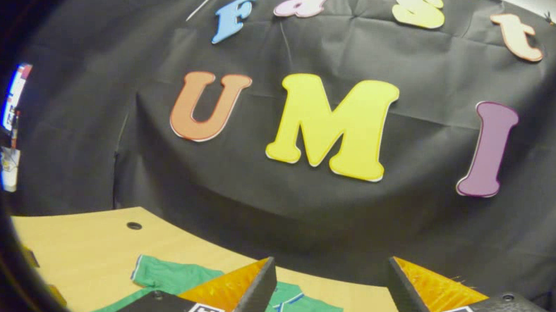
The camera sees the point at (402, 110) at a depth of 52 centimeters.
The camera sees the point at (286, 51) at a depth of 72 centimeters.
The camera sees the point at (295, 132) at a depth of 65 centimeters.
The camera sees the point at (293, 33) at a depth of 73 centimeters.
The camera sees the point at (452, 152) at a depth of 44 centimeters.
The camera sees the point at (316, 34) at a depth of 68 centimeters.
